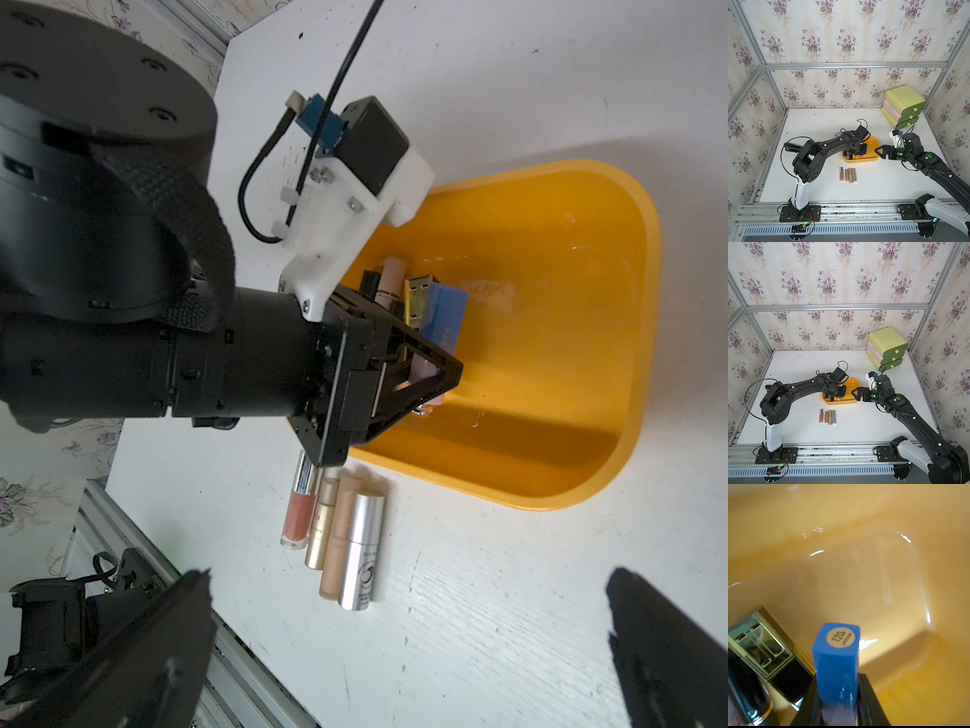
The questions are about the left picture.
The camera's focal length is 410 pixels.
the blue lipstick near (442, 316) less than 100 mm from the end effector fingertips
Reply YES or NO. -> NO.
